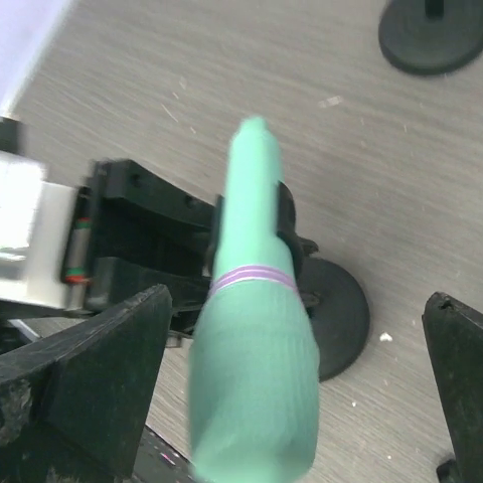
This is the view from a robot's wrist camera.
**Question:** Where is the teal green microphone at pixel x=254, y=349 left-right relative to the gripper fingers, and how far? Answer in a sentence.
**Answer:** The off-center distance of the teal green microphone at pixel x=254, y=349 from the gripper centerline is 0.5 inches to the left.

